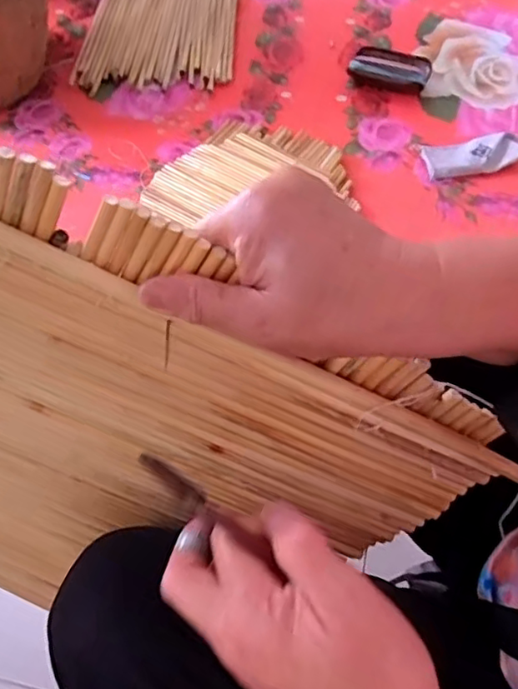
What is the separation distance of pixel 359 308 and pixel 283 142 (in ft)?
3.019

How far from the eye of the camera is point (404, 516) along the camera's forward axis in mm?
372

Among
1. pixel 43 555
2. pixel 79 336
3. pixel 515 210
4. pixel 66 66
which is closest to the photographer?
pixel 79 336

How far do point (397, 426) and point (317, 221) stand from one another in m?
0.126

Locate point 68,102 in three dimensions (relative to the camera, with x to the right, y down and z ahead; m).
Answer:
(-0.387, -0.490, 1.208)

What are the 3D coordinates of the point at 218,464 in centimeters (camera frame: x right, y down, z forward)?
(-2.5, 7.4, 35.7)

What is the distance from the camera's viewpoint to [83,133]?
1.150 metres

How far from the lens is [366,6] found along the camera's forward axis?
1.376 meters

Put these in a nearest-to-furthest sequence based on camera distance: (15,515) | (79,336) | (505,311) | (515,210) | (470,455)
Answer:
(505,311), (79,336), (470,455), (15,515), (515,210)

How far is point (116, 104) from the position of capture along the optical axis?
3.951 ft

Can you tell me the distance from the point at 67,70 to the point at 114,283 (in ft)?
3.929

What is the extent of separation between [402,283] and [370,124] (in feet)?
3.341

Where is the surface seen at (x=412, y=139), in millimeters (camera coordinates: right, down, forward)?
(289, -387, 1140)

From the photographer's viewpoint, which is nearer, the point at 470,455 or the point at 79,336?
the point at 79,336

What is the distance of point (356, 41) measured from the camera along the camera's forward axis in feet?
4.210

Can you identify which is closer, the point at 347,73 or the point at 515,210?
the point at 515,210

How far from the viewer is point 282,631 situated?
22.3cm

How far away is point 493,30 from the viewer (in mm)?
1272

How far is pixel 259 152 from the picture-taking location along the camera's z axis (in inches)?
42.26

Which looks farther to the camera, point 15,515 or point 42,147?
point 42,147

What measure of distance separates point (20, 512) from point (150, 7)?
4.213 feet

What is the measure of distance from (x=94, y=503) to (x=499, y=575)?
280mm

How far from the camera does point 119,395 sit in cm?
32.2
